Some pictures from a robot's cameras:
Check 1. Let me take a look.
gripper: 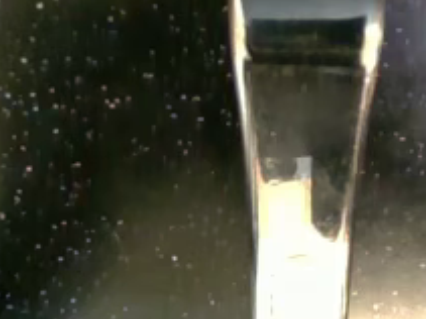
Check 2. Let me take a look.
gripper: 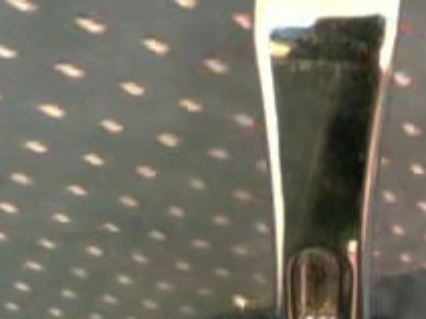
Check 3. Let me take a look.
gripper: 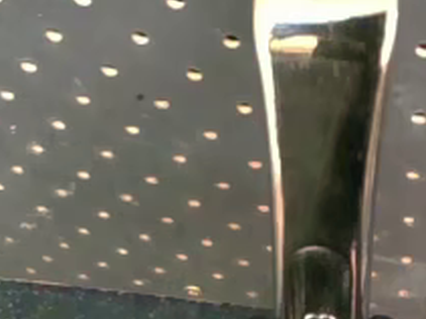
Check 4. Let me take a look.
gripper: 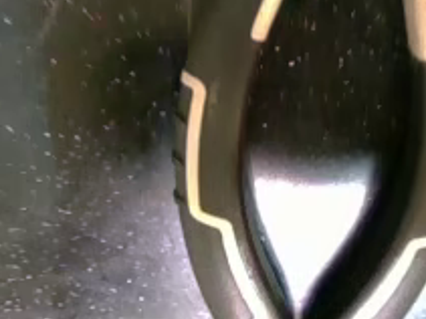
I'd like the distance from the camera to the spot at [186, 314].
It's roughly 0.150 metres from the lens.

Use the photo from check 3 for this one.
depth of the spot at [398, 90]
It's 0.175 metres away.

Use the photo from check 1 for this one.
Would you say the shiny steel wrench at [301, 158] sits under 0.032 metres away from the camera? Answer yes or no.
No.

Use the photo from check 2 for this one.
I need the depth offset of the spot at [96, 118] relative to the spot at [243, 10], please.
The spot at [96, 118] sits 0.031 metres further back.

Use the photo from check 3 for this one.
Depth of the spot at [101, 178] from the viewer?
It's about 0.243 metres away.

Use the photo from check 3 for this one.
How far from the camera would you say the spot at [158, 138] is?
Depth: 0.217 metres.

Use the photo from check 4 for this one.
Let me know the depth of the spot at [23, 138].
Depth: 0.138 metres.

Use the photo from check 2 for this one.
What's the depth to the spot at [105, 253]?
Roughly 0.269 metres.

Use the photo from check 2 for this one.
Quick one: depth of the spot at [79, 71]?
0.191 metres, roughly.

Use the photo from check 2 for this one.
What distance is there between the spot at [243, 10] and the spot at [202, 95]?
Straight line: 0.035 metres.

